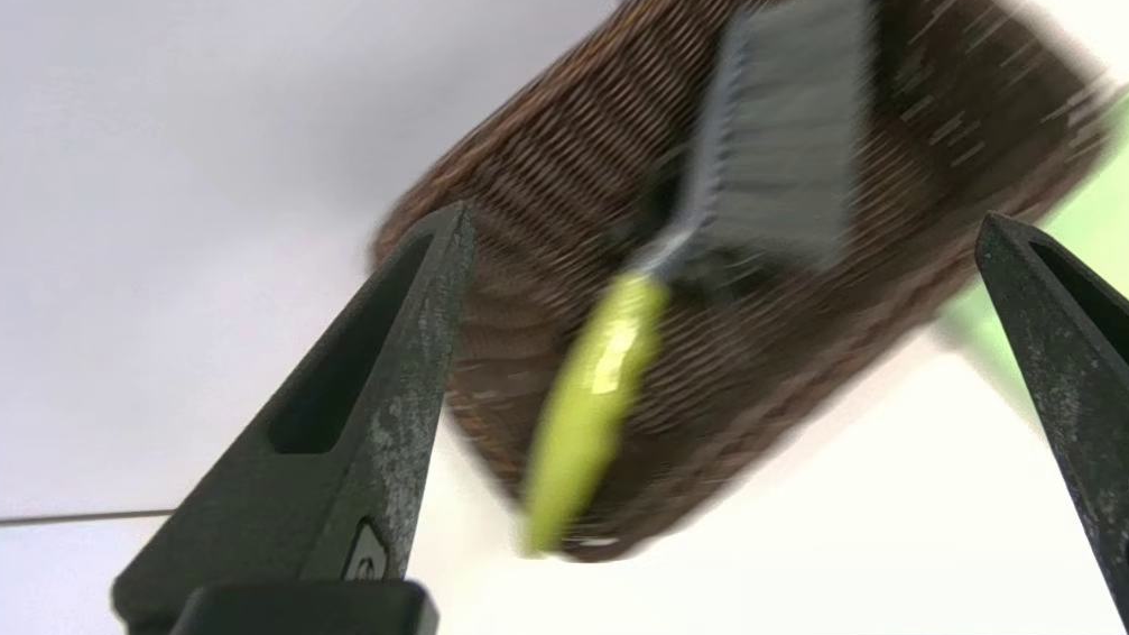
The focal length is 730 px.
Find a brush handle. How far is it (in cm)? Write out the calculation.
Location: (611, 353)
Opposite edges: (531, 553), (642, 272)
Apparent size = √((642 − 531)² + (553 − 272)²) = 302 px
Actual size ≈ 11.9 cm
Distance = focal length × actual size ÷ apparent size = 730 × 11.9 ÷ 302 = 28.8 cm
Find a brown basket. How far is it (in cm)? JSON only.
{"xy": [980, 140], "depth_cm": 34.8}
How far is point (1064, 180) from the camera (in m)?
0.286
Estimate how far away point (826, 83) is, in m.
0.324
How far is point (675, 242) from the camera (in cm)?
31.7
